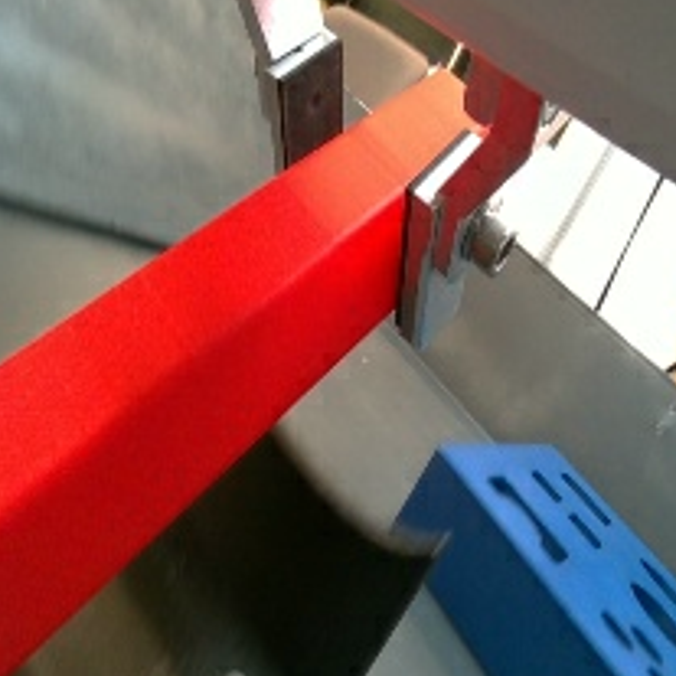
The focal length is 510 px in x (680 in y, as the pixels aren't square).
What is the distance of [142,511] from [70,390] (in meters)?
0.021

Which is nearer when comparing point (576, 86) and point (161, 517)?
point (576, 86)

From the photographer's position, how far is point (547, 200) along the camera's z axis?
67.9 cm

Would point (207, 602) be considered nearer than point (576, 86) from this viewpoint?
No

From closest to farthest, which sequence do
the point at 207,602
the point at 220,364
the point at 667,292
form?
1. the point at 220,364
2. the point at 207,602
3. the point at 667,292

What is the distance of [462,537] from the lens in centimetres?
27.0

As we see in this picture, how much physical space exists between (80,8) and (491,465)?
1.140 ft

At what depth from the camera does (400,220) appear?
0.119 metres

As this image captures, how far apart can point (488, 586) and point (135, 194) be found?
0.964 ft

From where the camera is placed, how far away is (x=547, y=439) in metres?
0.526

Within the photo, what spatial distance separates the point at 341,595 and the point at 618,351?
0.459m

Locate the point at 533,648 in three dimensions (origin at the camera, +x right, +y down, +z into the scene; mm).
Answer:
(95, 113, 242)

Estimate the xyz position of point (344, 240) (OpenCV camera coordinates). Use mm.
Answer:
(1, -16, 109)

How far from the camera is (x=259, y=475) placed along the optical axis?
179mm

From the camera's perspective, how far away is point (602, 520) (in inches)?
15.82

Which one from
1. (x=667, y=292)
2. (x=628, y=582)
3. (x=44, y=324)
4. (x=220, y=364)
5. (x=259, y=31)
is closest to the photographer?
(x=220, y=364)

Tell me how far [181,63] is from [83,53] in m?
0.086

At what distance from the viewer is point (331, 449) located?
0.323m

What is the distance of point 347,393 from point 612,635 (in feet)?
0.715

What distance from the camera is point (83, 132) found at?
0.328 metres

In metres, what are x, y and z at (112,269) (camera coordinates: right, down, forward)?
(-0.139, -0.032, 0.314)

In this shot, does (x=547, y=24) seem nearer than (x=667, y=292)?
Yes

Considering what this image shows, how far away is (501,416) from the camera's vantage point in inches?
21.60
